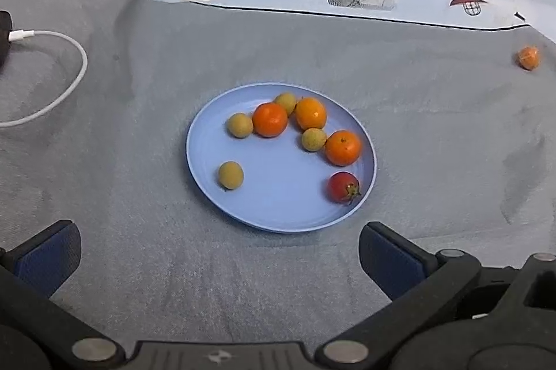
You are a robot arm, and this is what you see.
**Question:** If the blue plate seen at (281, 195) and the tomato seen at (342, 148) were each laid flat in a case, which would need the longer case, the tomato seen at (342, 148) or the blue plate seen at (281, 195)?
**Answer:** the blue plate

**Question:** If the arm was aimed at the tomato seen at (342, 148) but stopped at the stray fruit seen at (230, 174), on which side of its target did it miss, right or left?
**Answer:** left

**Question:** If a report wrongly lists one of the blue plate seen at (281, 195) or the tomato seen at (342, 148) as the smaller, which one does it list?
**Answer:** the blue plate

